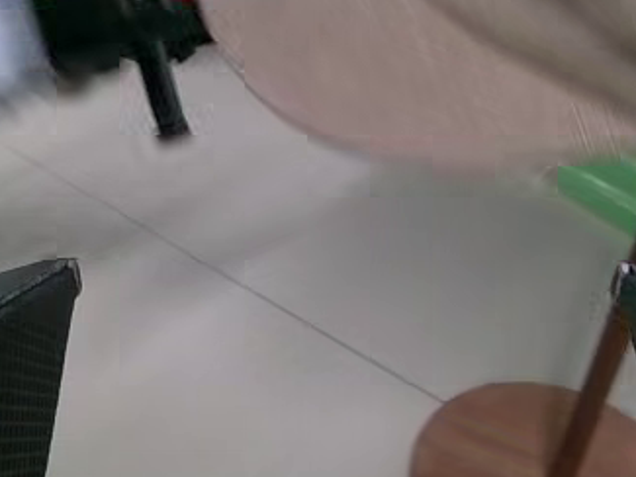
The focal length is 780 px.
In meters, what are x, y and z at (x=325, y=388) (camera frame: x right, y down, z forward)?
(0.003, 0.076, 0.394)

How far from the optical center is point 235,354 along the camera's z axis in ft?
1.341

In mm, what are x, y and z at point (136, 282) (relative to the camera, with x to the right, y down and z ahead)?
(-108, 26, 450)

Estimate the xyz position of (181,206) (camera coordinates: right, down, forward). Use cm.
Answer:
(-9.2, -2.2, 51.1)

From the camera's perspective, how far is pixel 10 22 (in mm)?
261

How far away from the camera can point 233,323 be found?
1.405ft

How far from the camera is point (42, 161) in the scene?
0.538m

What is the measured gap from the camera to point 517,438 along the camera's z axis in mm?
372

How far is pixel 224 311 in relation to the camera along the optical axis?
435 millimetres

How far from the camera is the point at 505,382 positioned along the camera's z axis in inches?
15.83

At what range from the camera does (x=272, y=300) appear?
1.460 ft

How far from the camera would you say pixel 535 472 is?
0.358 meters
